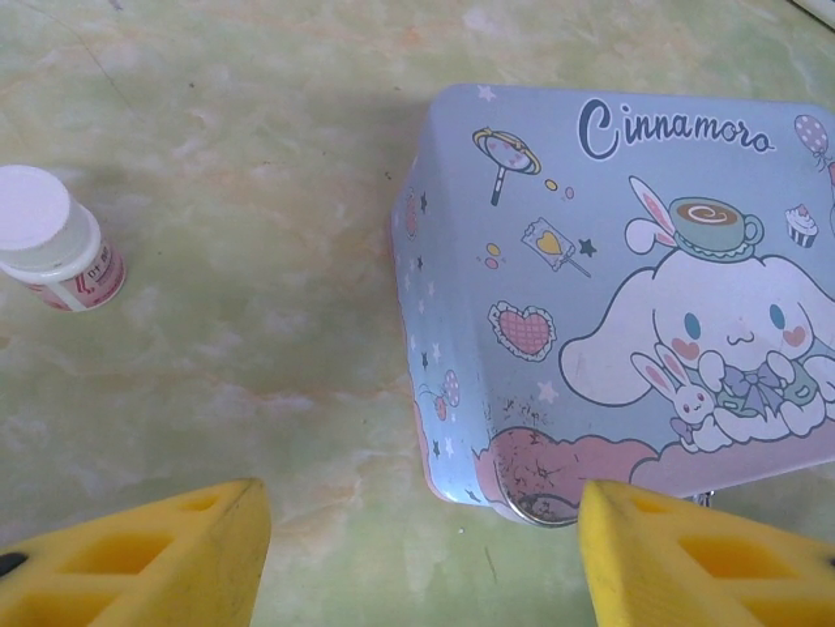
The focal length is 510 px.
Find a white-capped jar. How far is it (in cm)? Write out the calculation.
Pixel: (52, 241)
Edge pixels: (12, 276), (82, 206)
Apparent span = sqrt((82 - 12)^2 + (276 - 206)^2) = 99 px
True span: about 2.8 cm
Depth = focal length * true span / apparent span = 510 * 2.8 / 99 = 14.4 cm
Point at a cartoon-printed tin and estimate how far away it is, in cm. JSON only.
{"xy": [613, 301], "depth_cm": 14.9}
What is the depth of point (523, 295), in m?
0.141
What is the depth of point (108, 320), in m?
0.179
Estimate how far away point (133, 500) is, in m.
0.165
